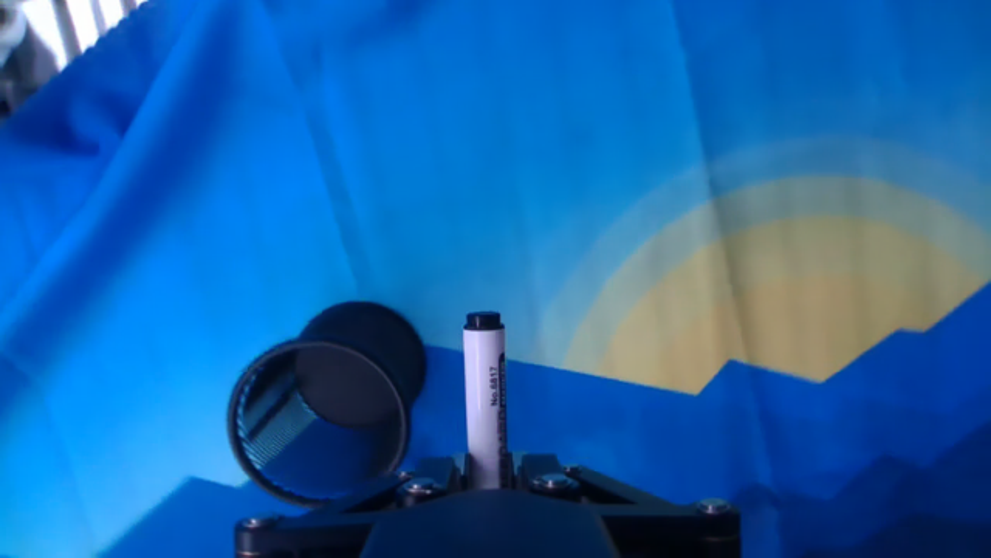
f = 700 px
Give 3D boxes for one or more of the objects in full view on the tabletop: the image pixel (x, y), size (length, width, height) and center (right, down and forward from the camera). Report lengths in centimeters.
black mesh pen holder: [322, 413], [9.1, 8.8, 9.5], [-8.6, 6.4, 39.6] cm

